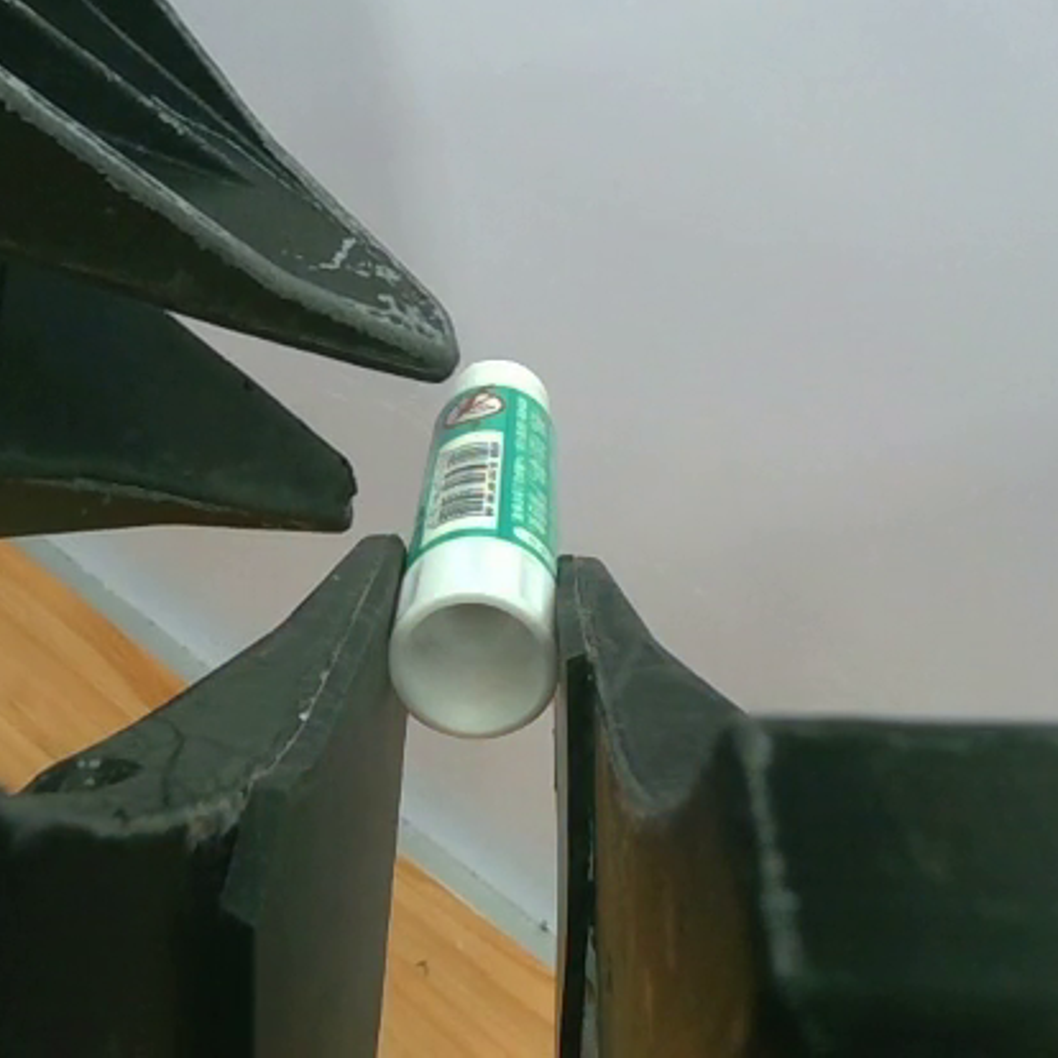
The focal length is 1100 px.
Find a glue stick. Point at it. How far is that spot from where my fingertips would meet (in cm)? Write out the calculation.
Where the fingertips would meet: at (481, 571), depth ≈ 14.9 cm
Glue stick: at (471, 660), depth ≈ 12.0 cm
Ahead = object depth - fingertip depth = 12.0 - 14.9 = -2.9 cm
Right of the fingertips ≈ 0.0 cm
Down from the fingertips ≈ 0.6 cm
Total distance = √(ahead² + right² + down²) = √((-2.9)² + 0.0² + 0.6²) = 3.0 cm
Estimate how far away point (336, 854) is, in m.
0.092
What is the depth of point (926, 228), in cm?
45.0
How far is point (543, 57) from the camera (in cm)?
51.9
